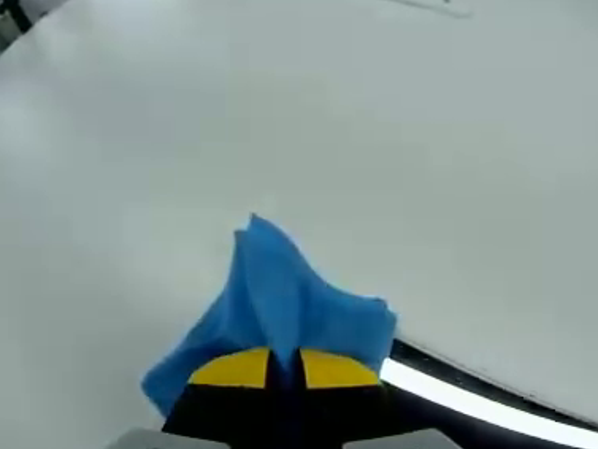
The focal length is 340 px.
State how much farther from the camera the point at column 475, row 132 is than the crumpled blue cleaning cloth at column 272, row 303. Report lengths in m. Answer in JSON.
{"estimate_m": 0.065}

Measure the straight-line distance from the crumpled blue cleaning cloth at column 272, row 303 to the point at column 240, row 256. Report lengths in m. Answer in JSON.
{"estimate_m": 0.024}

Tell me the distance from the camera to the point at column 0, row 324. Report lengths in m. Answer in JSON.
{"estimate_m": 0.149}

